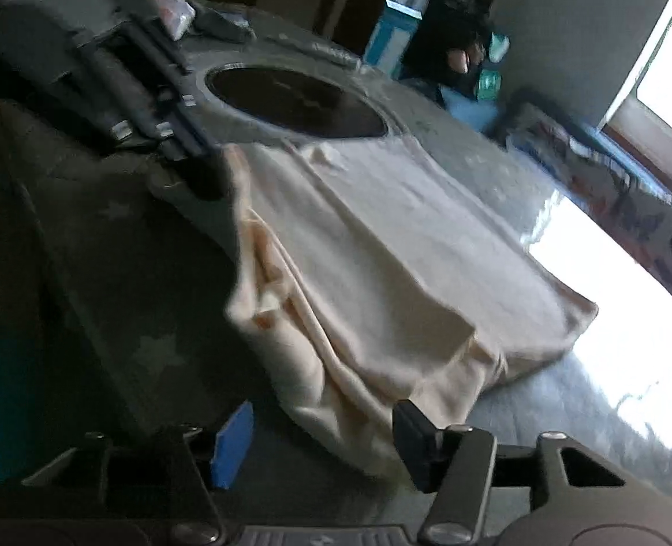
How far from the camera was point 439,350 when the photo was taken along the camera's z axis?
233 millimetres

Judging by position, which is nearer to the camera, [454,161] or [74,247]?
[74,247]

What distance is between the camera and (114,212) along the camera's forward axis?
243mm

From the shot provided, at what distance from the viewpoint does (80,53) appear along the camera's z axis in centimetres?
15.2

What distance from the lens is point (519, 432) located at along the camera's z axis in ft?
0.794

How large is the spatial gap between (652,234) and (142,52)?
6.307 feet

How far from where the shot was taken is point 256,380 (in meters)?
0.200

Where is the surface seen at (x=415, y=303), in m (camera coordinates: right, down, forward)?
(0.048, 0.018, 0.257)

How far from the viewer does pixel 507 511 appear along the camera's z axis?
19.6 cm

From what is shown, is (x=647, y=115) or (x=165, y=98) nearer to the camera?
(x=165, y=98)

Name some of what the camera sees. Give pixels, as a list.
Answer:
- garment [397,251]

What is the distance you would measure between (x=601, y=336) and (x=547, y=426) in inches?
6.91

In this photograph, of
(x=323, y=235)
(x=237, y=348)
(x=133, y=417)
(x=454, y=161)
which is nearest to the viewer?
(x=133, y=417)

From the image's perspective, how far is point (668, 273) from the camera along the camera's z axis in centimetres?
141.8

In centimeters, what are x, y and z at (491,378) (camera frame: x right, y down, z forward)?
(9.6, 6.3, 24.5)

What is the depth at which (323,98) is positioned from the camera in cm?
53.2

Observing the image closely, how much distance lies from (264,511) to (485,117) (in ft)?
5.866

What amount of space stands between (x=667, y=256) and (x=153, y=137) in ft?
6.362
